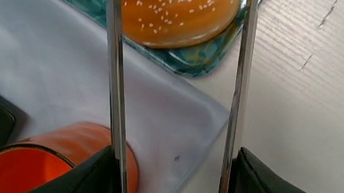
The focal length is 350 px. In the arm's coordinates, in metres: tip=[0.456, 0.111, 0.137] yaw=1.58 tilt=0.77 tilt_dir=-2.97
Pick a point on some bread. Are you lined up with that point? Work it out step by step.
Bread: at (180, 2)
Going straight down, the gripper lands at: (204, 119)
Offset right in the image ≈ -0.010 m
Offset up in the image ≈ 0.075 m
Image right, in the arm's axes = (cos(yaw), sin(yaw)) = (cos(1.58), sin(1.58)) = (-0.009, 1.000)
Image up, in the arm's axes = (-sin(yaw), cos(yaw)) = (-1.000, -0.009)
Move = offset right * image right + offset up * image up = -0.010 * (-0.009, 1.000) + 0.075 * (-1.000, -0.009) = (-0.075, -0.011) m
New position = tip + move = (0.456, 0.111) + (-0.075, -0.011) = (0.381, 0.100) m
Length of the move = sqrt((-0.075)^2 + (-0.011)^2) = 0.076 m
Lined up (within 0.02 m)? 0.076 >= 0.02, so no
